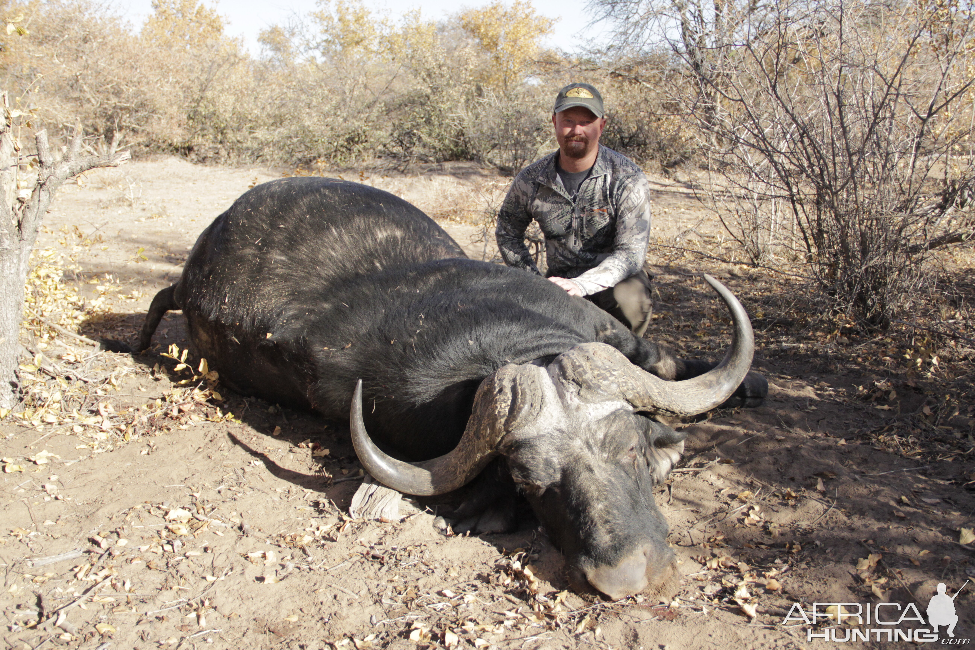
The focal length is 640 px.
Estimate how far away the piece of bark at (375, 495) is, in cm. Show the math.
Opposite edges: (352, 498), (401, 498)
Actual size ~ 22.9 cm
Size in the image = 401 - 352 = 49 px
Distance = focal length * actual size / size in the image = 640 * 22.9 / 49 = 299.1 cm
